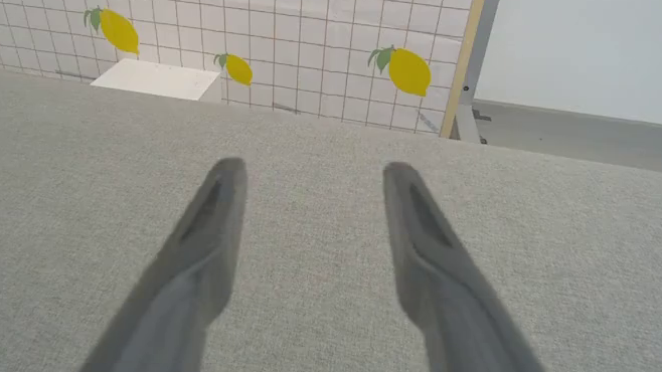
What is the range offset of the spot at [371, 70] behind the spot at [229, 333]?
a. 3.891 metres
b. 2.087 metres
c. 1.120 metres
d. 0.601 metres
d
Please identify which of the spot at [661, 165] and the spot at [154, 146] is nearest the camera.
a. the spot at [661, 165]
b. the spot at [154, 146]
b
What's the as-the-crow-flies distance from the spot at [334, 356] to the spot at [371, 70]?
a. 0.967 metres
b. 0.670 metres
b
